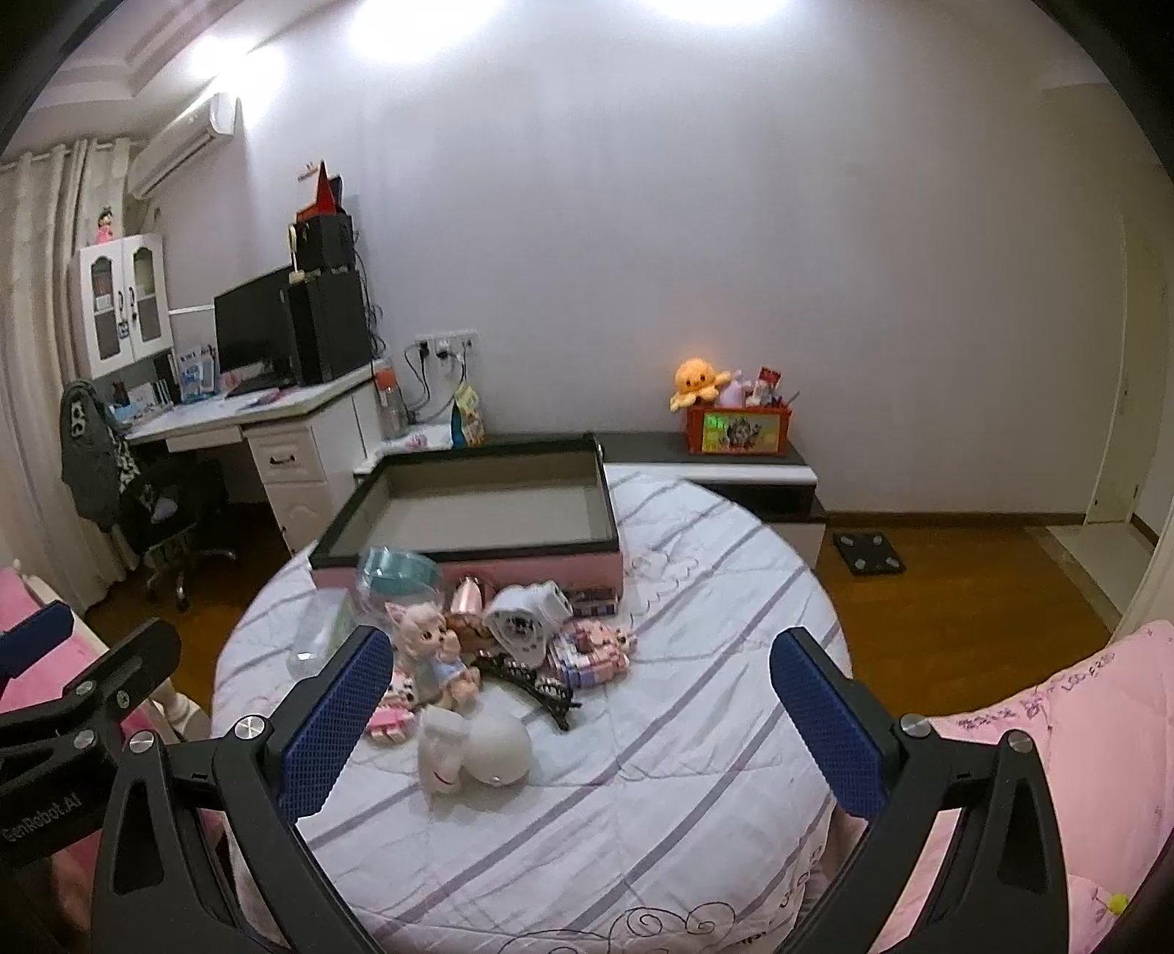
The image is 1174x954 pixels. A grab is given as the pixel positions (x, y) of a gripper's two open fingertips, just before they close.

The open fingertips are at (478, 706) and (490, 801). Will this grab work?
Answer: Yes

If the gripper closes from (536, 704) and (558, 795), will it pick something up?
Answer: No

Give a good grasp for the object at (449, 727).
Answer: [[467, 714], [476, 794]]

